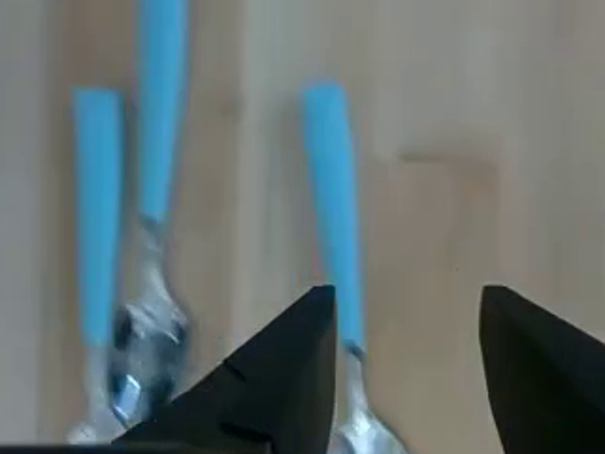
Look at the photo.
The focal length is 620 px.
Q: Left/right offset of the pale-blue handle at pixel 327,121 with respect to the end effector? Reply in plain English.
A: The left/right displacement of the pale-blue handle at pixel 327,121 relative to the tool tip is 0.024 m to the left.
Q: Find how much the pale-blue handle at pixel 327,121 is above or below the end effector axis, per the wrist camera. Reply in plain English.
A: In the end effector frame, the vertical misalignment between the approach axis and the pale-blue handle at pixel 327,121 is 0.013 m up.
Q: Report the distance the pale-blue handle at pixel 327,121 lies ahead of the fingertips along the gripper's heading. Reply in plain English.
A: The pale-blue handle at pixel 327,121 lies ahead of the gripper tips, along the gripper axis, by 0.109 m.
